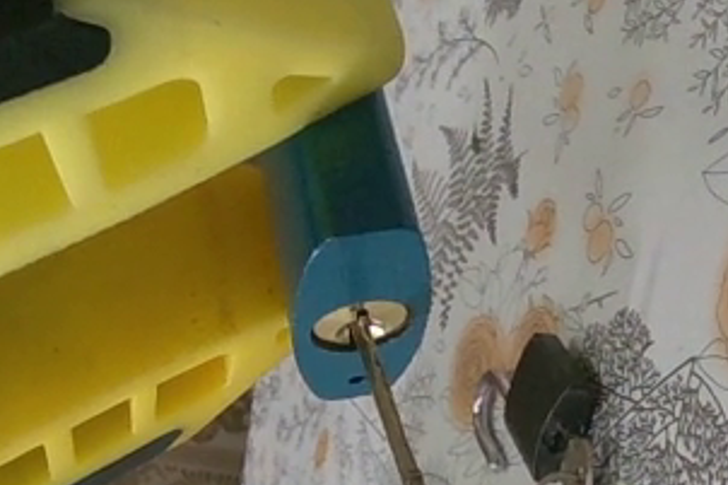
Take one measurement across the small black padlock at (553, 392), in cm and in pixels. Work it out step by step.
Actual size ~ 3.0 cm
Edge pixels: (514, 442), (580, 359)
Size in the image = sqrt((580 - 514)**2 + (442 - 359)**2) = 106 px
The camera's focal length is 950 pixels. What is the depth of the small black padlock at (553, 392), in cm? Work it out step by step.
Depth = focal length * actual size / size in the image = 950 * 3.0 / 106 = 26.9 cm
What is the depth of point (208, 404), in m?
0.12
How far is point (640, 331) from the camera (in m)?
0.24
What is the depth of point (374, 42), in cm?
9.0
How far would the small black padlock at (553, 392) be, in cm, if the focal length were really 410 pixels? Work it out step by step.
Depth = focal length * actual size / size in the image = 410 * 3.0 / 106 = 11.6 cm
